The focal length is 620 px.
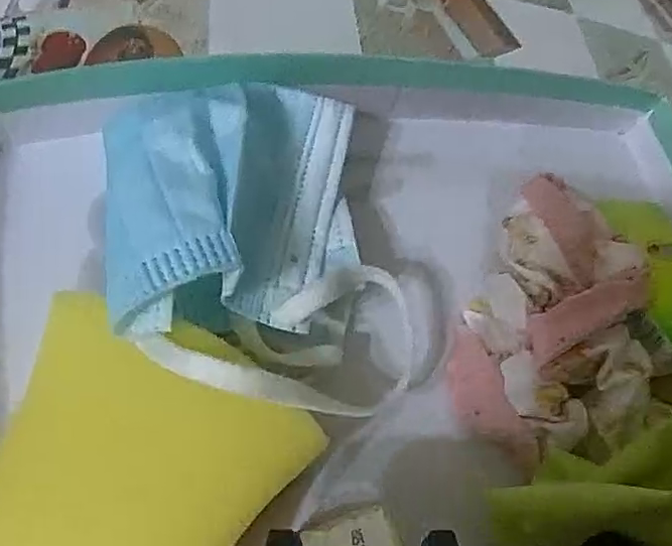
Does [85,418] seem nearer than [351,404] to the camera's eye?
Yes

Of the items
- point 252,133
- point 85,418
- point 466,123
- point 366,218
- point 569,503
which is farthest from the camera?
point 466,123

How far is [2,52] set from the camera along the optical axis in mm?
213

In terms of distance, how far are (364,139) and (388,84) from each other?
0.022 m

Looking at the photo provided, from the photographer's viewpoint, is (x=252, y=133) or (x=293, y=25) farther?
(x=293, y=25)

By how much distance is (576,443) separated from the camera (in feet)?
0.534

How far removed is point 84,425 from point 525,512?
4.66 inches

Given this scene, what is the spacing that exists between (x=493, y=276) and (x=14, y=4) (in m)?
0.226

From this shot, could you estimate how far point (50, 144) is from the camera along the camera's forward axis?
0.193 metres

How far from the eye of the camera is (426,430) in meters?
0.178

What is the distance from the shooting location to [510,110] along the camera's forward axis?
0.785 ft

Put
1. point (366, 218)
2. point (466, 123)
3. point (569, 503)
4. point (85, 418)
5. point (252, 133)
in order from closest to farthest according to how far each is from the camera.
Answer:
1. point (85, 418)
2. point (569, 503)
3. point (252, 133)
4. point (366, 218)
5. point (466, 123)

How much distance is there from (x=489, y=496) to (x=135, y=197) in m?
0.129

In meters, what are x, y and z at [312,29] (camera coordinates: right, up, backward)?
(-0.010, 0.103, -0.247)

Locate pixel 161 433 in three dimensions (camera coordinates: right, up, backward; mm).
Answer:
(-39, -35, -131)

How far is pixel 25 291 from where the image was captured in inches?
6.69

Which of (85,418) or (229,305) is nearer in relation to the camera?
(85,418)

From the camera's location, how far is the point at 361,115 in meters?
0.225

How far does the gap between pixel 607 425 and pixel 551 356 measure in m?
0.026

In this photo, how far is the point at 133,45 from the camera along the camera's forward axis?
0.225m

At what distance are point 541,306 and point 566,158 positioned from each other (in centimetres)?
10.1

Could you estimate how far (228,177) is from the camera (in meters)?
0.160

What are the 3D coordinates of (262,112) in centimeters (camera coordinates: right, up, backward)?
(-2.2, 4.9, -18.4)
